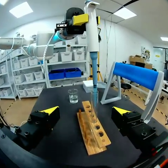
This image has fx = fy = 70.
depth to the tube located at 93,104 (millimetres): 203
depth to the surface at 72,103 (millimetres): 487
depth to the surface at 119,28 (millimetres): 2207
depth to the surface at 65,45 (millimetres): 1573
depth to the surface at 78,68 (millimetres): 2275
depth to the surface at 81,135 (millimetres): 258
